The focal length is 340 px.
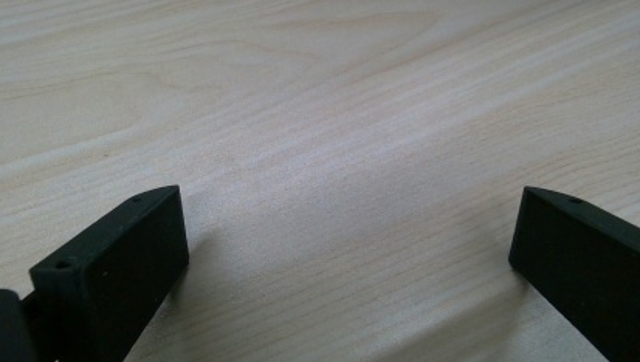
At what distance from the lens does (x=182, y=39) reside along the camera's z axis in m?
0.184

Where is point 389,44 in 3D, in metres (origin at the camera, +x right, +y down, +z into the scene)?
(0.038, -0.076, 0.185)

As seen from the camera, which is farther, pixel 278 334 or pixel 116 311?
pixel 278 334

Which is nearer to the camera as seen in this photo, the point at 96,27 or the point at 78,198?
the point at 78,198

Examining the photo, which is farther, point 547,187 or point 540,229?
point 547,187

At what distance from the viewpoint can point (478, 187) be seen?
5.68 inches

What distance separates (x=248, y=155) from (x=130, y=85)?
0.250 ft

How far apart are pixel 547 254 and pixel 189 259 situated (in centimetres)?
11.7

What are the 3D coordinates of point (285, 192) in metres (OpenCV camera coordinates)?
(-0.014, 0.005, 0.142)

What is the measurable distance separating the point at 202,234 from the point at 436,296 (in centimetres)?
9.2

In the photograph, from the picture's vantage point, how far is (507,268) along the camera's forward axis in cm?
12.8

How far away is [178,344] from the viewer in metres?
0.114

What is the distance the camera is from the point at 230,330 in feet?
0.382

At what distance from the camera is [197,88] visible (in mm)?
168

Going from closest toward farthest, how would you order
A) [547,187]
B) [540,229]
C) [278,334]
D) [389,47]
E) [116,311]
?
1. [116,311]
2. [540,229]
3. [278,334]
4. [547,187]
5. [389,47]

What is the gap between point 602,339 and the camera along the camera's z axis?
73 mm

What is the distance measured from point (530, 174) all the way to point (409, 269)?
0.072 m

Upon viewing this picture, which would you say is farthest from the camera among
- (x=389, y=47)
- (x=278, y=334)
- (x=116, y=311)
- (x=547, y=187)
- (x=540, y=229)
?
(x=389, y=47)

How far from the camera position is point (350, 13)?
7.73 inches

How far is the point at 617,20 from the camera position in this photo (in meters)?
0.200

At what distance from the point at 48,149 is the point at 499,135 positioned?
8.19 inches

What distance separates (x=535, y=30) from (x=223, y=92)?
180 millimetres

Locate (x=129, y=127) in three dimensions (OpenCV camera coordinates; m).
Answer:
(-0.090, -0.025, 0.156)
